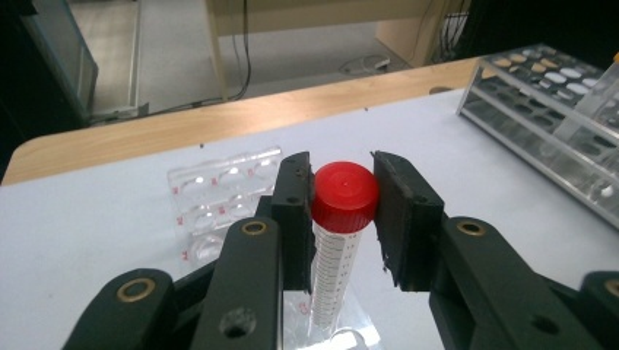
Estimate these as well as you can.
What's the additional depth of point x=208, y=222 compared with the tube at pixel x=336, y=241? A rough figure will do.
9 centimeters
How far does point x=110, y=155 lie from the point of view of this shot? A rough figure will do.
35 centimeters
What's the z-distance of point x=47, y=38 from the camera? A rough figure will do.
111 centimeters
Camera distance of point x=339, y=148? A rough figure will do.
34 centimeters
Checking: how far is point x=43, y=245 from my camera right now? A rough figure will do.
25 centimeters
